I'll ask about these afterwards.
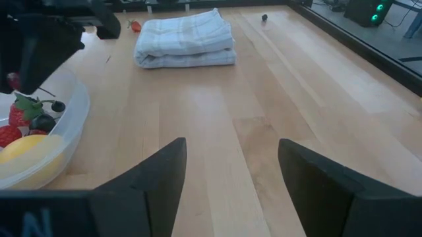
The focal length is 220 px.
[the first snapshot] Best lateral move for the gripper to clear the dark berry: right.
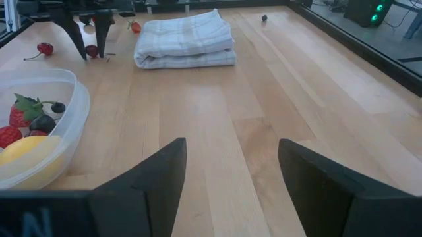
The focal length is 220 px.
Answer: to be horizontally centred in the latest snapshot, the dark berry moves right.
